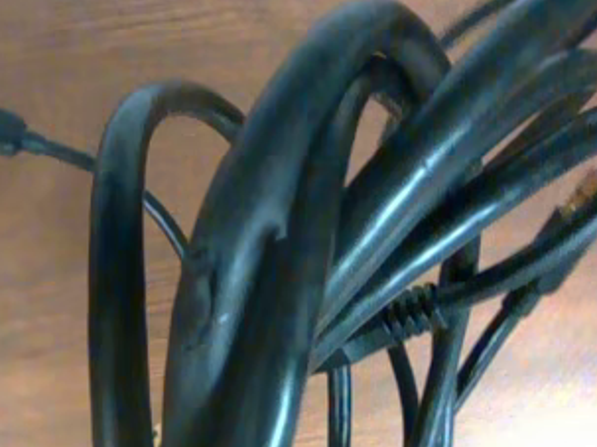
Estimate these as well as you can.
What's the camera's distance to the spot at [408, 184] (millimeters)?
~83mm
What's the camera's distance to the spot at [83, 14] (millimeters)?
~368mm
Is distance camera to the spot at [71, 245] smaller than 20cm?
Nope
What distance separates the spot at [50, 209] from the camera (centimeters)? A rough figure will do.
~34cm
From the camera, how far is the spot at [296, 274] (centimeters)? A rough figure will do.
~7cm
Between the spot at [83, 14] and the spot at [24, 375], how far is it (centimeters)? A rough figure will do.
~21cm
